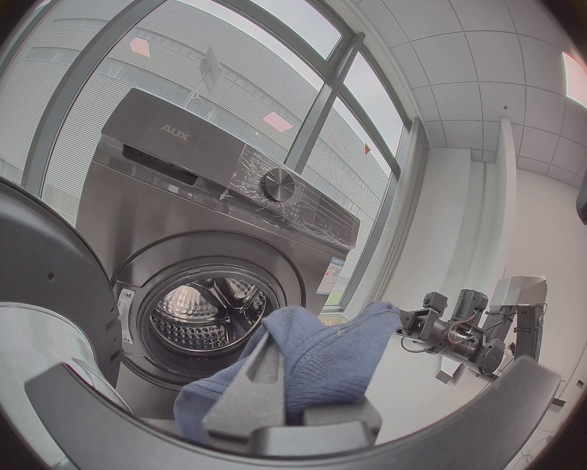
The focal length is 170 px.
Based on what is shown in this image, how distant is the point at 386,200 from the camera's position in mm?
1980

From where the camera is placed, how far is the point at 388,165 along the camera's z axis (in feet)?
6.178

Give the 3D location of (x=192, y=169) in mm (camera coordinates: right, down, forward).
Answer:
(-142, -91, 203)

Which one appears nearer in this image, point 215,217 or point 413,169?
point 215,217

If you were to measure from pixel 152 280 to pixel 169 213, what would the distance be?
11.9cm

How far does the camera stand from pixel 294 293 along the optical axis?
15.69 inches

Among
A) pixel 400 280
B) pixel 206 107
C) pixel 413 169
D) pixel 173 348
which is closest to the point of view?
pixel 173 348

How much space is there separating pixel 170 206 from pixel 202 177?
0.065 meters

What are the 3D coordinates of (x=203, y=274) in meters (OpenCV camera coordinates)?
(-0.156, 0.069, 0.265)

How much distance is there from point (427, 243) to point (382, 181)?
3.535 feet

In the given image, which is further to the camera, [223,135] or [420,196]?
[420,196]

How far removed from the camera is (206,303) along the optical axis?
578mm

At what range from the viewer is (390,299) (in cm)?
208.5

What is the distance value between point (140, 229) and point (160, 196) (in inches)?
2.33

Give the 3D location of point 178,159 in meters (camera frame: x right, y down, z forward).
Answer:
(-0.158, -0.104, 0.189)

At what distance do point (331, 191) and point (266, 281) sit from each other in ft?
4.163

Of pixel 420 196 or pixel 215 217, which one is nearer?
pixel 215 217

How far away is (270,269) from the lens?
0.345m

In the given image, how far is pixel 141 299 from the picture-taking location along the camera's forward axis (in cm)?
21.5

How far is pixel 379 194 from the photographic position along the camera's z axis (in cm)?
193.9

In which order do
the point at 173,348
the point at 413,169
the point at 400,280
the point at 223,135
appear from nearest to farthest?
the point at 223,135, the point at 173,348, the point at 413,169, the point at 400,280

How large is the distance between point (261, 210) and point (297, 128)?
114.4cm

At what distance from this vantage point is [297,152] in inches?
41.89
